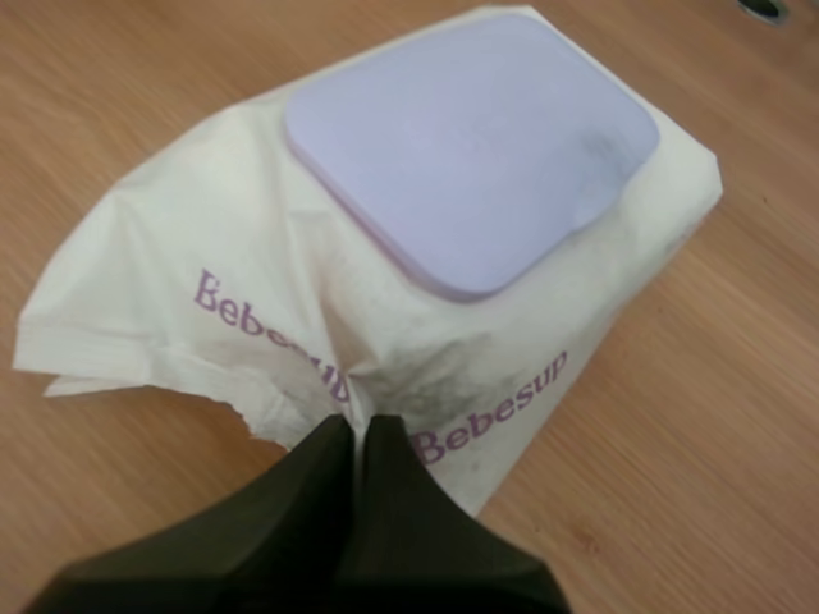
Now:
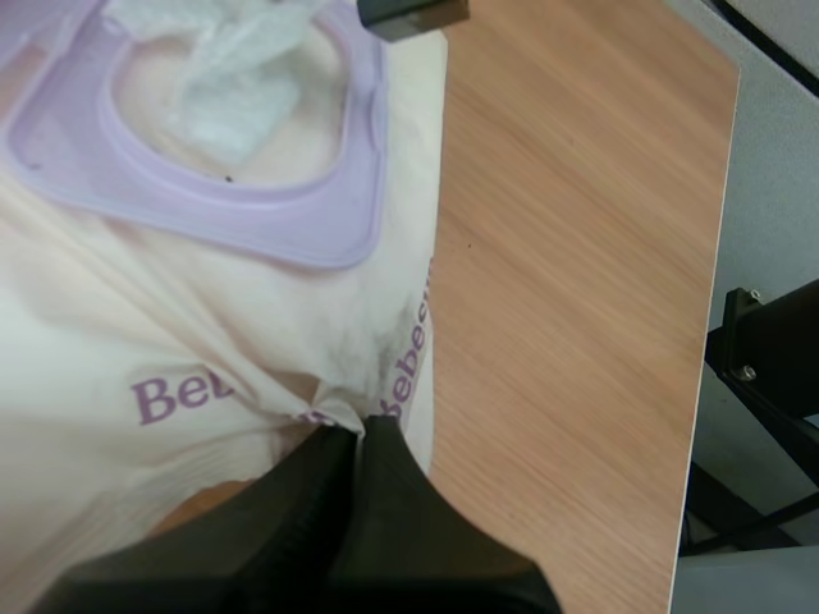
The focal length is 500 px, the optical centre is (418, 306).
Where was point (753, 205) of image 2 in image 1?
out of view
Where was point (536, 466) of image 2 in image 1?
[741, 561]
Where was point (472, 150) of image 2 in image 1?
hidden
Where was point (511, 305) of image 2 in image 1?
[705, 377]
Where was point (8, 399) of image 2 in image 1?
[280, 438]
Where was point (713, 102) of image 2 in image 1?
out of view
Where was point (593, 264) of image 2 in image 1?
[794, 337]
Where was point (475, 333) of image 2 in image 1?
[668, 405]
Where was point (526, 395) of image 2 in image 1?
[725, 479]
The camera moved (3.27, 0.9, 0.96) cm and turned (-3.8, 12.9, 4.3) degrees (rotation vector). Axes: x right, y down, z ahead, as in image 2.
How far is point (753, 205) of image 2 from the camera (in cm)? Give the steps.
Same point in image 1: out of view, so can't triangulate
Depth by eye ≈ 72.2 cm
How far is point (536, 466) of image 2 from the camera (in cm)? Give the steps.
Same point in image 1: (741, 561)
Lens distortion: small
Corrected for the turn = (741, 561) rotated by (3.8, -12.9, -4.3) degrees = (607, 478)
Disparity in x = 607 - 536 = 71 px
Pixels from centre = 607 - 418 = 189 px
Depth = (focal length * move right - pixels from centre * move ahead) / disparity = (500 * 3.27 - 189 * 0.96) / 71 = (1635 - 181.44) / 71 = 1453.56 / 71 = 20.5 cm
